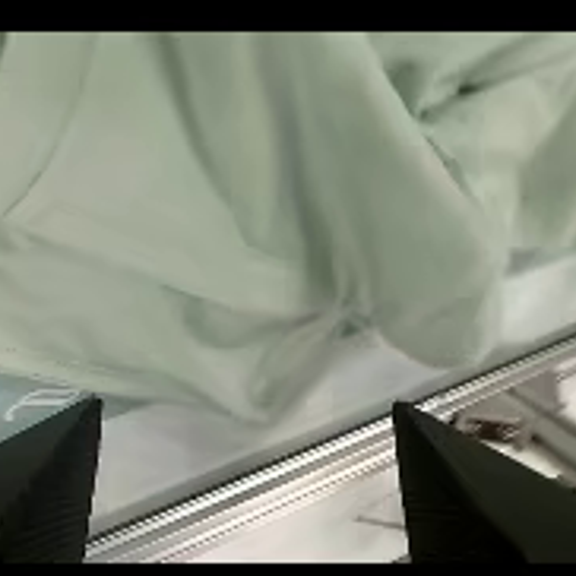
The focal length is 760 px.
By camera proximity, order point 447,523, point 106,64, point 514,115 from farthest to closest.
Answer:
point 514,115 → point 106,64 → point 447,523

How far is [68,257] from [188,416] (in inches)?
3.66

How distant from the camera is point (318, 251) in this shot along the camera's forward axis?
316mm

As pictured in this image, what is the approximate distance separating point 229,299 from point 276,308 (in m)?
0.025

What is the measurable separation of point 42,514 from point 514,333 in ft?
1.180

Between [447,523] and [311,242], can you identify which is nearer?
[447,523]

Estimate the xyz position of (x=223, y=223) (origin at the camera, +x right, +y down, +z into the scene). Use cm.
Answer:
(-2.4, -2.4, 28.4)

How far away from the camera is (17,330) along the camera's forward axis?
0.255 meters

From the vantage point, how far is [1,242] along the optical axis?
24.3cm

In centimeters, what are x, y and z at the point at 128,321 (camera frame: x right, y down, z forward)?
(-5.9, 1.2, 27.9)

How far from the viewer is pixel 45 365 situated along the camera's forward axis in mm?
266

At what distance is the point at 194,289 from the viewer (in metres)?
0.291

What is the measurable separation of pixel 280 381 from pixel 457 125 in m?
0.135

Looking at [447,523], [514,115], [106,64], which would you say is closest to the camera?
[447,523]

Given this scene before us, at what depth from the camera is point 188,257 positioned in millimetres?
282

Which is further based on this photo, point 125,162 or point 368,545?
point 368,545

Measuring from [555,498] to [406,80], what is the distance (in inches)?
9.38

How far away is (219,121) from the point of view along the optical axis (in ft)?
0.882

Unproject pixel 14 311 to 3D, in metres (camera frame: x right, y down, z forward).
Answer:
(-0.092, 0.008, 0.252)

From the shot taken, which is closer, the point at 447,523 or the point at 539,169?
the point at 447,523

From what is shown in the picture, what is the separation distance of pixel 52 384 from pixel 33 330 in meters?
0.026

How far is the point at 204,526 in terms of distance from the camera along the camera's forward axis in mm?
337

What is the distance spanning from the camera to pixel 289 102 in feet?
0.908
